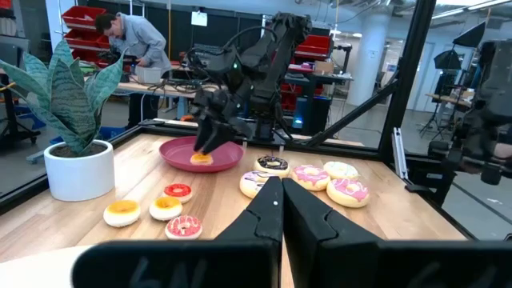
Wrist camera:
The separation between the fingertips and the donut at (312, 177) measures 449mm.
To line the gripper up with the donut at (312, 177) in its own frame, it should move 102mm to the right and 190mm down.
